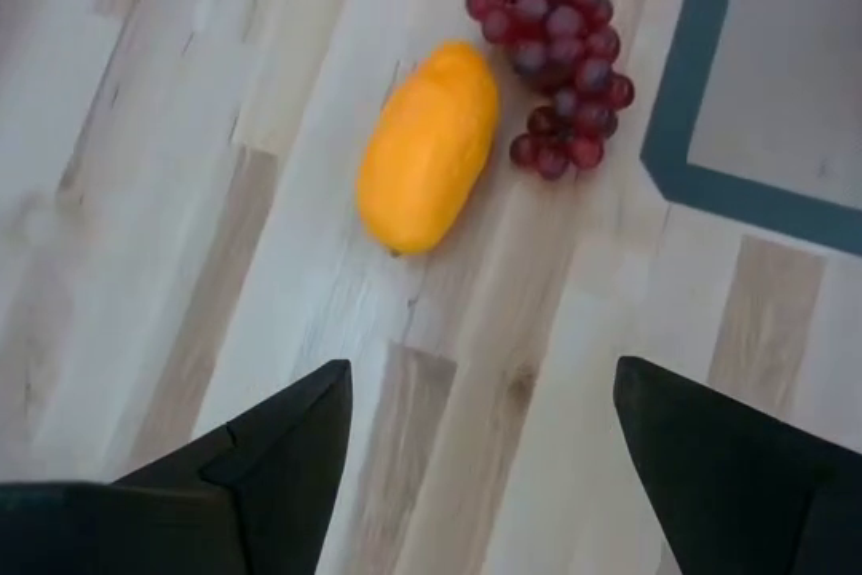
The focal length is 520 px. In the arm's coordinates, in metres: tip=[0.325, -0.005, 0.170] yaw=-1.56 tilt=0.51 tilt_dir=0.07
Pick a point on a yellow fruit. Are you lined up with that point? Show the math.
Yellow fruit: pixel (428, 146)
Going straight down, the gripper lands at: (467, 380)
Offset right in the picture ≈ -0.019 m
Offset up in the picture ≈ 0.114 m
Picture right, in the arm's axes = (cos(yaw), sin(yaw)) = (cos(-1.56), sin(-1.56)) = (0.011, -1.000)
Picture up, in the arm's axes = (-sin(yaw), cos(yaw)) = (1.000, 0.011)
Move = offset right · picture right + offset up · picture up = -0.019 · (0.011, -1.000) + 0.114 · (1.000, 0.011) = (0.114, 0.020) m
Target = tip + move = (0.325, -0.005) + (0.114, 0.020) = (0.439, 0.015) m
Length of the move = √(0.114² + 0.020²) = 0.116 m
Lined up (within 0.02 m)? 0.116 ≥ 0.02, so no
